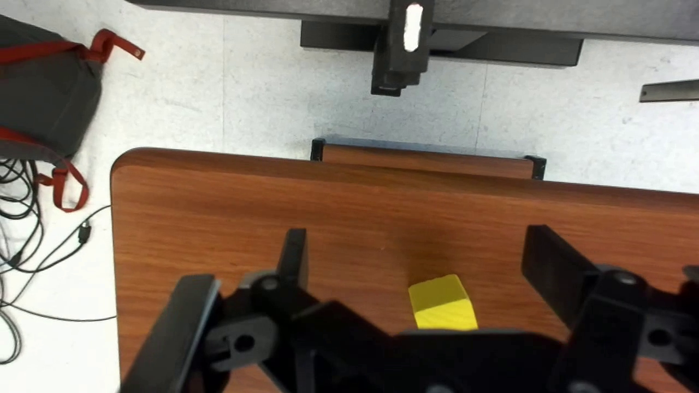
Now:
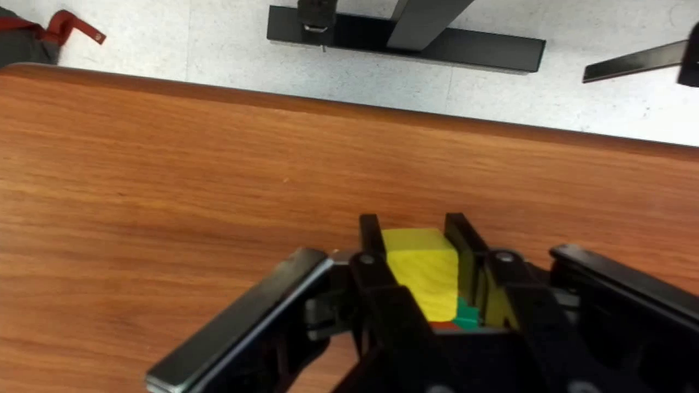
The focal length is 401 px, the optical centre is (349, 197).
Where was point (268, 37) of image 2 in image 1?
[302, 44]
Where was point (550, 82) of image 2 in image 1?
[590, 75]
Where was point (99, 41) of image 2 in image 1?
[139, 57]
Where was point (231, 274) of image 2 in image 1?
hidden
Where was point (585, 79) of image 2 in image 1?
[643, 98]
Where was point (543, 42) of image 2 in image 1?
[582, 35]
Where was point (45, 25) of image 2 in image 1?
[87, 44]
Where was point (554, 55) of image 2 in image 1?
[593, 47]
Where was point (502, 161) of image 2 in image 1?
[586, 225]
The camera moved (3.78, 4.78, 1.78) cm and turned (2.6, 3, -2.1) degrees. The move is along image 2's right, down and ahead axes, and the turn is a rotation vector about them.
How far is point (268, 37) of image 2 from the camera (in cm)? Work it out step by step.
In image 1: (302, 44)
Lens distortion: small
Without the rotation = (302, 44) rotated by (-2.6, -3, 2.1) degrees = (287, 62)
Parallax in y = 62 − 37 = 25 px
Pixels from centre = 62 − 197 = -135 px
Depth = (focal length × move down − pixels from centre × move ahead) ÷ parallax = (401 × 4.78 − (-135) × 1.78) ÷ 25 = (1916.78 − (-240.3)) ÷ 25 = 2157.08 ÷ 25 = 86.3 cm
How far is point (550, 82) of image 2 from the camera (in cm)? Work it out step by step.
In image 1: (590, 75)
Lens distortion: small
Without the rotation = (590, 75) rotated by (-2.6, -3, 2.1) degrees = (563, 106)
Parallax in y = 106 − 82 = 24 px
Pixels from centre = 106 − 197 = -91 px
Depth = (focal length × move down − pixels from centre × move ahead) ÷ parallax = (401 × 4.78 − (-91) × 1.78) ÷ 24 = (1916.78 − (-161.98)) ÷ 24 = 2078.76 ÷ 24 = 86.6 cm
